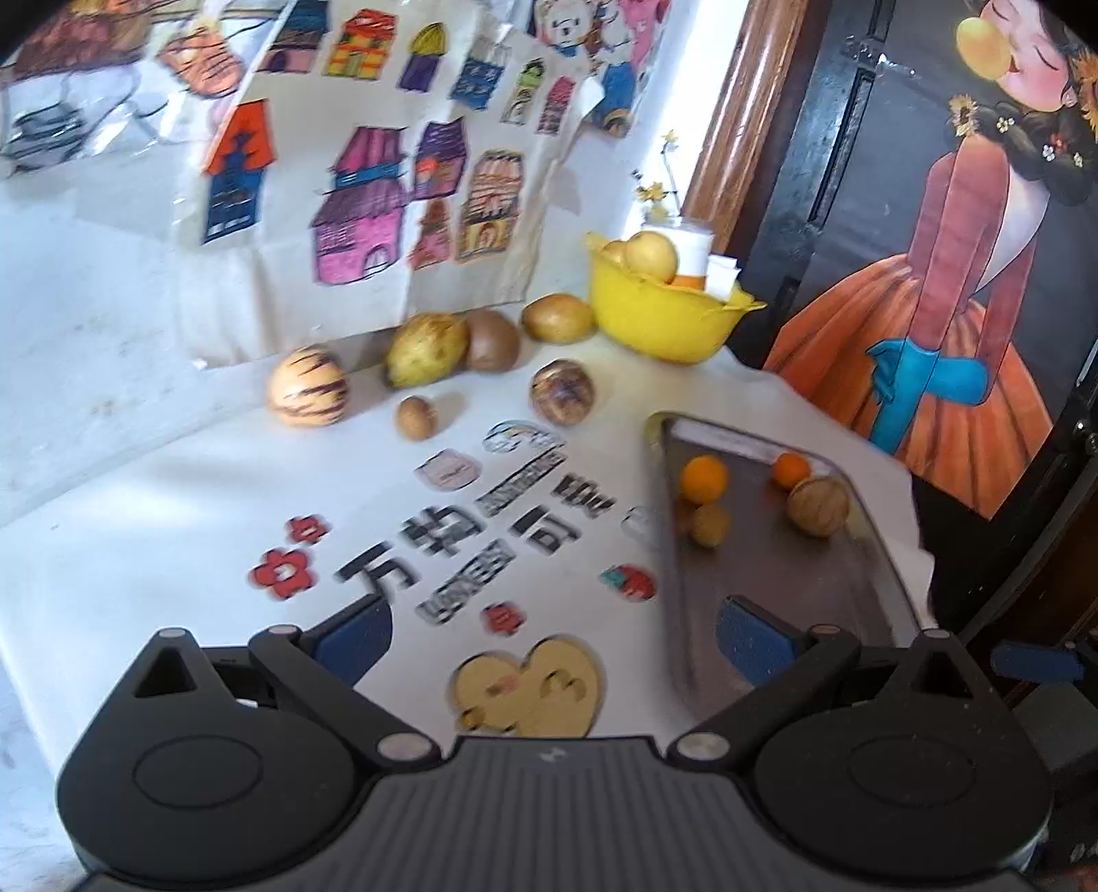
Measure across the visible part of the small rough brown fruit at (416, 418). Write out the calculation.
True span ≈ 2.8 cm
Edges: (416, 396), (416, 440)
Span in pixels = 440 - 396 = 44 px
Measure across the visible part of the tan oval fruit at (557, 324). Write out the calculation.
True span ≈ 5.2 cm
Edges: (554, 293), (560, 343)
Span in pixels = sqrt((560 - 554)^2 + (343 - 293)^2) = 50 px
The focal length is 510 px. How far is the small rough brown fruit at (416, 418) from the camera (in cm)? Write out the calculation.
Distance = focal length * true span / span in pixels = 510 * 2.8 / 44 = 32.5 cm
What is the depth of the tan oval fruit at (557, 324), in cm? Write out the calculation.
Distance = focal length * true span / span in pixels = 510 * 5.2 / 50 = 53.0 cm
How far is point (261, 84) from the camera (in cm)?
17.2
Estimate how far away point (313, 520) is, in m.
0.243
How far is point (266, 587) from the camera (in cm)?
20.2
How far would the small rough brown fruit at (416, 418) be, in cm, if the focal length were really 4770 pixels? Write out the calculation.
Distance = focal length * true span / span in pixels = 4770 * 2.8 / 44 = 303.5 cm
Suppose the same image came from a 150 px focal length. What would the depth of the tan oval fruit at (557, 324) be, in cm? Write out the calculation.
Distance = focal length * true span / span in pixels = 150 * 5.2 / 50 = 15.6 cm
